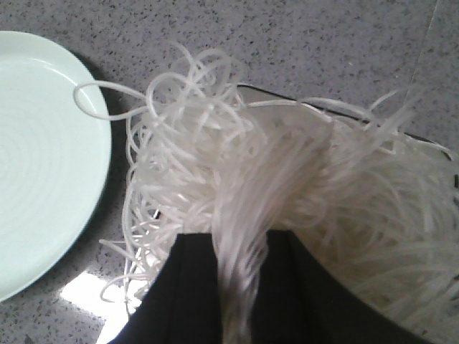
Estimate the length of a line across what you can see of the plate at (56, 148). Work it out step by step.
Actual size ≈ 14.2 cm
Edges: (55, 44), (55, 262)
Size in the image = 262 − 44 = 218 px
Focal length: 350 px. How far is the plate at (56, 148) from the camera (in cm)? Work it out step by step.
Distance from the camera = focal length × actual size ÷ size in the image = 350 × 14.2 ÷ 218 = 22.8 cm
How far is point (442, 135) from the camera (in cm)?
22.2
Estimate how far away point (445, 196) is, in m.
0.182
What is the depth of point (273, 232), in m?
0.105
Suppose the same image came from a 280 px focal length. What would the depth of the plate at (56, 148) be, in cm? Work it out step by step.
Distance from the camera = focal length × actual size ÷ size in the image = 280 × 14.2 ÷ 218 = 18.2 cm
